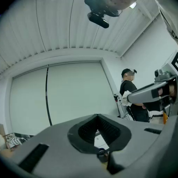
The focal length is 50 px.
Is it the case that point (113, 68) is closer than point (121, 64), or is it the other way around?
point (113, 68)

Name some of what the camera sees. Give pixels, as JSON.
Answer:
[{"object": "tea bag", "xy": [125, 98]}]

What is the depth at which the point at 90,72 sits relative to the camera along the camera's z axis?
1.58 meters

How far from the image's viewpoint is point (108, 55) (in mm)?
1705

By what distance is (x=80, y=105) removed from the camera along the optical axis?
3.975ft

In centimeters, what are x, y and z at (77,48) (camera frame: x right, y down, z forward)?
(-39.2, -129.7, 146.1)

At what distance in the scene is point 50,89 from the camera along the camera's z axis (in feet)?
3.98

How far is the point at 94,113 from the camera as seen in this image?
1188 millimetres

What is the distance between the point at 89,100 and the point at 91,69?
96.8 centimetres

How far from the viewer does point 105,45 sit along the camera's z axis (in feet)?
5.03

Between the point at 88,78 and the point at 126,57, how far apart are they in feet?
6.55

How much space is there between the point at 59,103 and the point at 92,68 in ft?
4.40

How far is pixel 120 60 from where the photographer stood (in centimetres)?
186.2

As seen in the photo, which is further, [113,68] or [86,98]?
[113,68]

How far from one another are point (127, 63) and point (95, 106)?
7.323 feet

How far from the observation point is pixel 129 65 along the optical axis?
5.574 ft

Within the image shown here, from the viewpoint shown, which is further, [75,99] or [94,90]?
[94,90]

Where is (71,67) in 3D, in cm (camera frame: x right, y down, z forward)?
(-53.3, -63.4, 152.2)
